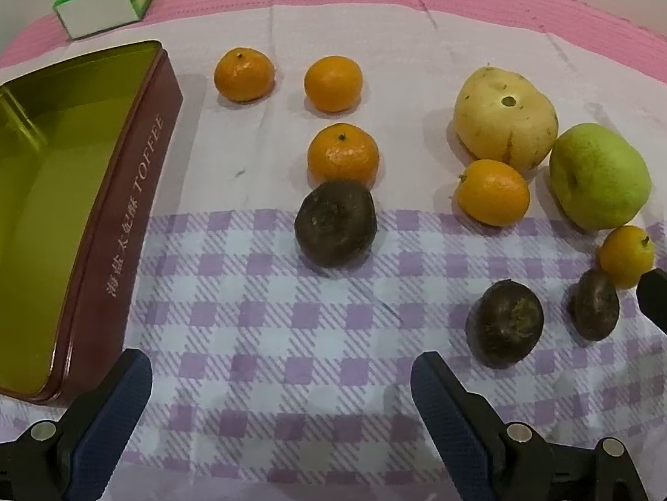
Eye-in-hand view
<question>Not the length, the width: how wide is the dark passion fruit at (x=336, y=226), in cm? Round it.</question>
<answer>Best guess: 4 cm.</answer>
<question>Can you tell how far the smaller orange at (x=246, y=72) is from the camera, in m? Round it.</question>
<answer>The smaller orange at (x=246, y=72) sits about 0.22 m away.</answer>
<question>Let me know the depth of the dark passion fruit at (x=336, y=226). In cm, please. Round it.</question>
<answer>Its depth is about 16 cm.</answer>
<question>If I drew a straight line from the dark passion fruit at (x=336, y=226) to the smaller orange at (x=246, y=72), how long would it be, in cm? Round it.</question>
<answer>The distance is about 13 cm.</answer>
